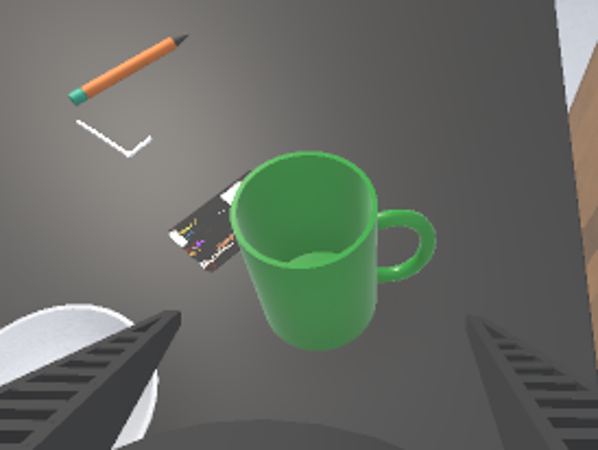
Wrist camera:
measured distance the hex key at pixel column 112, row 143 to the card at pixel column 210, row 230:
0.133 meters
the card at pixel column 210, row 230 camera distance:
0.420 meters
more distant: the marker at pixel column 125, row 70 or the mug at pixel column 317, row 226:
The marker
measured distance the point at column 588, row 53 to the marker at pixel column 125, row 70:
1.878 meters
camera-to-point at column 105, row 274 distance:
0.409 meters
